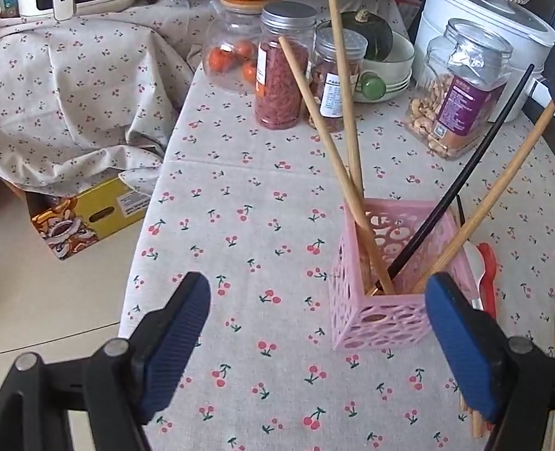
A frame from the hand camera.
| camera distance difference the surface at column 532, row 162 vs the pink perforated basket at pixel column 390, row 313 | 21.0 cm |
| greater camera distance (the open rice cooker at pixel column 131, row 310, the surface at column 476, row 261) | can't see any open rice cooker |
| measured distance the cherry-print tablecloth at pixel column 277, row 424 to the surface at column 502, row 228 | 31.2 cm |
